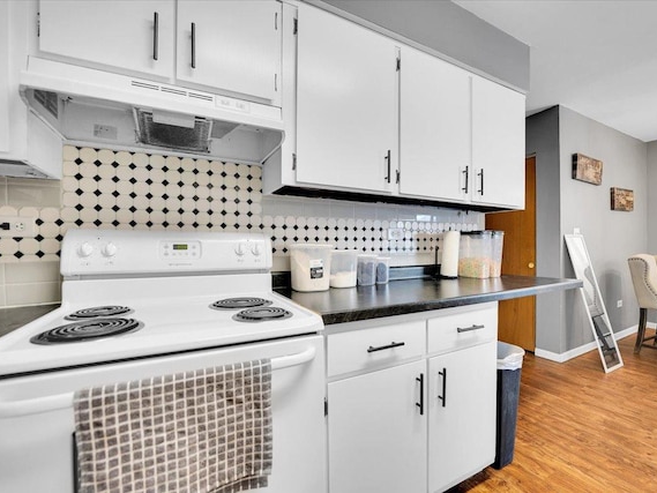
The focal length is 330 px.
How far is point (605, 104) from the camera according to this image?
3.23 meters

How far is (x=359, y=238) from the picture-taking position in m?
1.91

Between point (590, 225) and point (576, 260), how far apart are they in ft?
2.18

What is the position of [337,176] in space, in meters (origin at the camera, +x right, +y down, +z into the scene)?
(0.04, -0.32, 1.48)

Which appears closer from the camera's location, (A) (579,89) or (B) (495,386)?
(B) (495,386)

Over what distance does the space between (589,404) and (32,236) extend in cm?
349

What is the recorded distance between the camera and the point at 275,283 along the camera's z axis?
1.64 m

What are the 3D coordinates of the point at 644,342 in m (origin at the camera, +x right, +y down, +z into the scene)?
(3.78, 1.14, 3.78)

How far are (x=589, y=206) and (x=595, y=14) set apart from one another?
89.0 inches

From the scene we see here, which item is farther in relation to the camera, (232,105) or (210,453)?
(232,105)

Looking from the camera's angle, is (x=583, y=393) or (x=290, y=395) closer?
(x=290, y=395)

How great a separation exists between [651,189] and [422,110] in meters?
4.75

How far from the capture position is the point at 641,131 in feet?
13.0

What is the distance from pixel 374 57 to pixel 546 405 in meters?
2.65

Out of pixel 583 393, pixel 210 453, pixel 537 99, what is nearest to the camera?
pixel 210 453

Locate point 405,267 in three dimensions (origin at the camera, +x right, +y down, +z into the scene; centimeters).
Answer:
(49, 13, 205)

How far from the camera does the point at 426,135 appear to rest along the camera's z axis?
5.69 feet

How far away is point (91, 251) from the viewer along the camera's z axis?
1217mm

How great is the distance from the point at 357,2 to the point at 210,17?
0.69m

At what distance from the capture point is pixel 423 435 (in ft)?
4.29

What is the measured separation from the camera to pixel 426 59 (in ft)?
5.66

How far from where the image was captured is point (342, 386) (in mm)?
1116

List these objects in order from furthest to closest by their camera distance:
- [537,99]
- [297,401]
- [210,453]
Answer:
[537,99] > [297,401] > [210,453]
